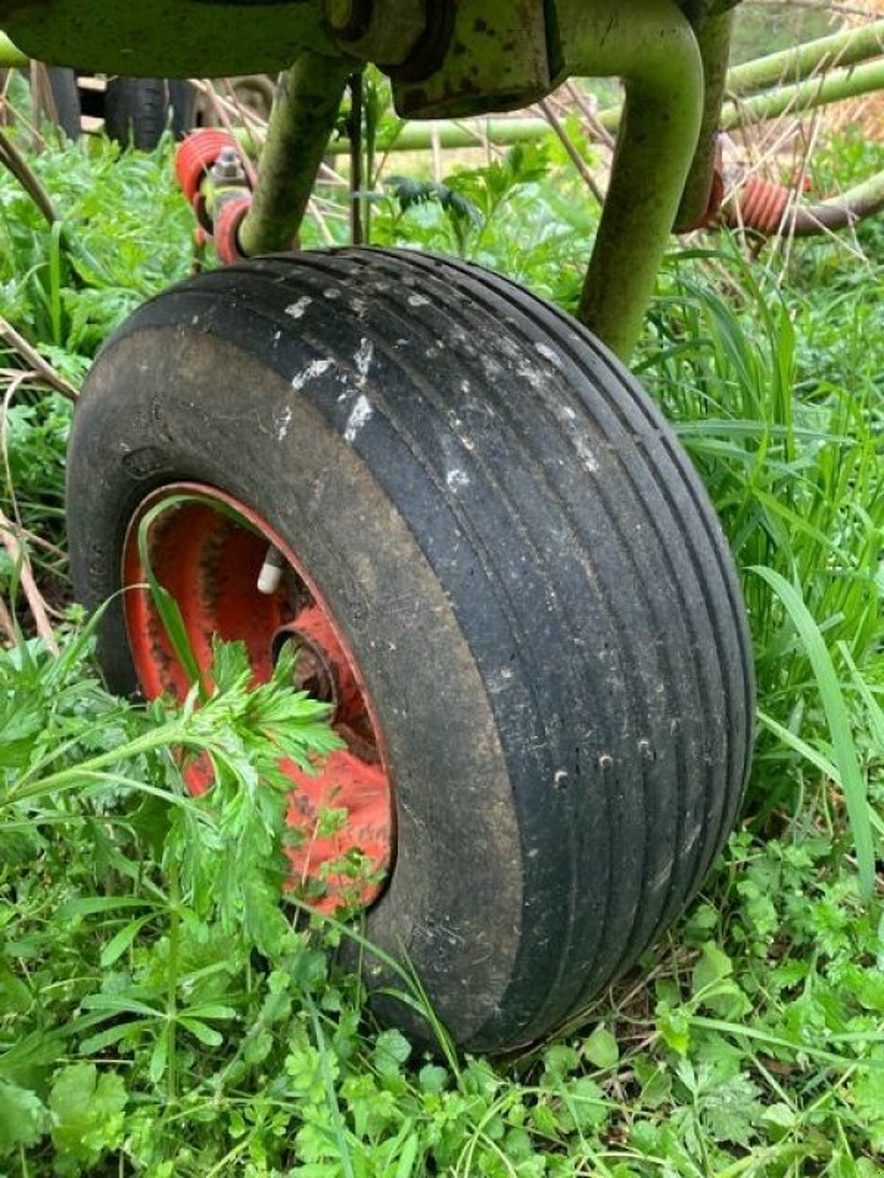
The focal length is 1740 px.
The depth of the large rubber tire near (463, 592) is 73.9 cm.
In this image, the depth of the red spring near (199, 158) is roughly 118.5 cm.
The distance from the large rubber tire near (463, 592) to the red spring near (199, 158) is 56.2 cm.
